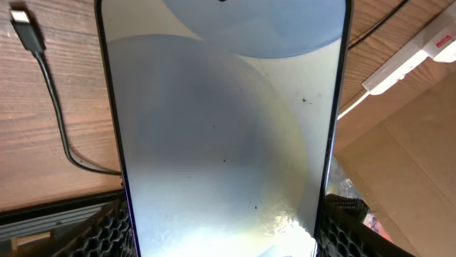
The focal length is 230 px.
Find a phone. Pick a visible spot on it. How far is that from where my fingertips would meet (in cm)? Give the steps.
Where the fingertips would meet: at (226, 211), depth ≈ 9.5 cm
Phone: at (224, 67), depth ≈ 7.5 cm
Forward = object depth − fingertip depth = 7.5 − 9.5 = -2.0 cm
Right of the fingertips ≈ -0.1 cm
Down from the fingertips ≈ -5.4 cm
Total distance = √(forward² + right² + down²) = √((-2.0)² + (-0.1)² + (-5.4)²) = 5.8 cm
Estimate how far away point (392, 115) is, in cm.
76.1
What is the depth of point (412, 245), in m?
0.73
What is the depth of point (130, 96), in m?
0.08
